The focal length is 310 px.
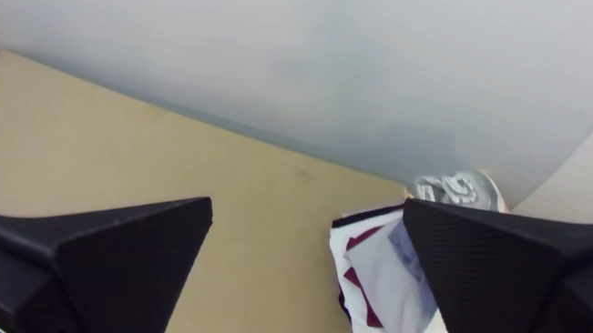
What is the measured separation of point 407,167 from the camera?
25.35 inches

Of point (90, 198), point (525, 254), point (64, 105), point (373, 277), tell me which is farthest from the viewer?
point (64, 105)

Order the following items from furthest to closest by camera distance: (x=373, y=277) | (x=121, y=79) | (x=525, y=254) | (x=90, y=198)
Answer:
(x=121, y=79)
(x=90, y=198)
(x=373, y=277)
(x=525, y=254)

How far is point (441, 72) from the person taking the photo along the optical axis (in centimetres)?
45.1

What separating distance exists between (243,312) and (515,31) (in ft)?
1.88

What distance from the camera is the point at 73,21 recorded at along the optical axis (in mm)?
473

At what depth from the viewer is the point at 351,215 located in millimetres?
505

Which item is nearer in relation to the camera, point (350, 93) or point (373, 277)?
point (373, 277)

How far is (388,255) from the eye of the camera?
0.34 m

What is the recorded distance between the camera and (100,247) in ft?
0.17

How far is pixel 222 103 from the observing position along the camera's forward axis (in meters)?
0.58

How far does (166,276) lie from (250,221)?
40.6 centimetres

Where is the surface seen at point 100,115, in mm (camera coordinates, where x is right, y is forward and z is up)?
(-382, 517, 87)

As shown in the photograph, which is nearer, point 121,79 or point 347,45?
point 347,45

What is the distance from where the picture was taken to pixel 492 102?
474 mm

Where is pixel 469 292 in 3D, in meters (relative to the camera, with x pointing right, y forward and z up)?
(0.043, 0.066, -0.034)

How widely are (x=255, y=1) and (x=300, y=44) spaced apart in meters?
0.10

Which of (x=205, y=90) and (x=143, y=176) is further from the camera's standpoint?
(x=205, y=90)

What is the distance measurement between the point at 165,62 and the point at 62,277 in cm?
56.8

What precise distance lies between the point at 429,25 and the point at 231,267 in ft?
1.49

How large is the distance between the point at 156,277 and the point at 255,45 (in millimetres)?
459

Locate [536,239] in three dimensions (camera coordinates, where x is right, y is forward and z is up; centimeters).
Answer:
(4.5, 4.6, -1.6)

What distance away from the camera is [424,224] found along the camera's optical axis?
0.308 ft
